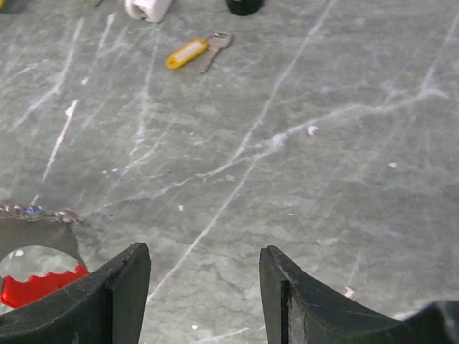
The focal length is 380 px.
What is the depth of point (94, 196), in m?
0.384
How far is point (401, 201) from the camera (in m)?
0.313
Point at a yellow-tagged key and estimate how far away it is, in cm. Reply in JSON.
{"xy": [195, 47], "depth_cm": 39.6}
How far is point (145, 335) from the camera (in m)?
0.335
